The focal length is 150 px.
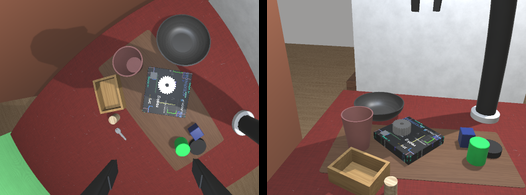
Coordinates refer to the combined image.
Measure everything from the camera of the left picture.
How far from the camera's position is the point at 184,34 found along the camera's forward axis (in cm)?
40.5

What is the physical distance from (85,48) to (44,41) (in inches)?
11.91

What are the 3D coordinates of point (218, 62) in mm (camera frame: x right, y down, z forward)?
(278, -117, 395)

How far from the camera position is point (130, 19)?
0.442 metres

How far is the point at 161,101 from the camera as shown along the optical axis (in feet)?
1.398

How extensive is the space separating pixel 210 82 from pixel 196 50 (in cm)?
11.3

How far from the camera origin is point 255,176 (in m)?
1.174

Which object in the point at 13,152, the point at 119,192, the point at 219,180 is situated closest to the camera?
the point at 219,180

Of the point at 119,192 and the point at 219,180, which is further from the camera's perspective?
the point at 119,192

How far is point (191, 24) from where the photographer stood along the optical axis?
38.0 cm

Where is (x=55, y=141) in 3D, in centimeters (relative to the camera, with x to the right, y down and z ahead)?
(-32.8, 18.4, 56.8)

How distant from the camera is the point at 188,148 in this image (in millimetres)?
393

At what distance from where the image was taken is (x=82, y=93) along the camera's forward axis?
50.8 cm

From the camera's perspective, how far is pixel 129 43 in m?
0.451

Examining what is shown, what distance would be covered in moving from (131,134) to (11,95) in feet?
2.815

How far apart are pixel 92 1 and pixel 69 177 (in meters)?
0.807

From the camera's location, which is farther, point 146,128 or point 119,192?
point 119,192
